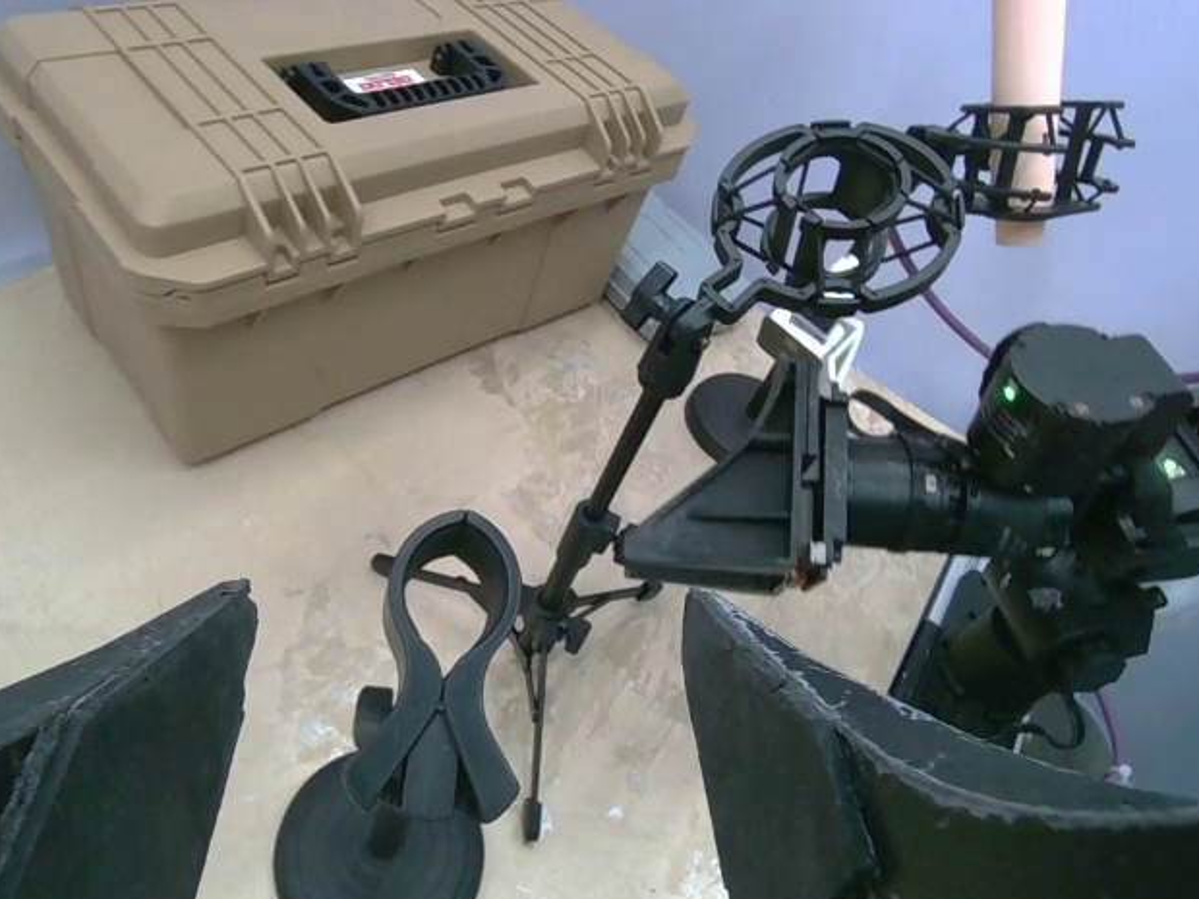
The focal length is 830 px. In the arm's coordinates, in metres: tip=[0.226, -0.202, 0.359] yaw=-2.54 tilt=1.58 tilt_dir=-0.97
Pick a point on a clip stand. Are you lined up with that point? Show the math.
Clip stand: at (378, 849)
Going straight down, the gripper lands: below the picture
Offset right in the picture ≈ 0.002 m
Offset up in the picture ≈ 0.059 m
Picture right, in the arm's axes = (cos(yaw), sin(yaw)) = (cos(-2.54), sin(-2.54)) = (-0.824, -0.566)
Picture up, in the arm's axes = (-sin(yaw), cos(yaw)) = (0.566, -0.824)
Move = offset right · picture right + offset up · picture up = 0.002 · (-0.824, -0.566) + 0.059 · (0.566, -0.824) = (0.032, -0.050) m
Target = tip + move = (0.226, -0.202) + (0.032, -0.050) = (0.258, -0.252) m
Distance to move = √(0.032² + (-0.050)²) = 0.059 m
Lined up (within 0.02 m)? 0.059 ≥ 0.02, so no
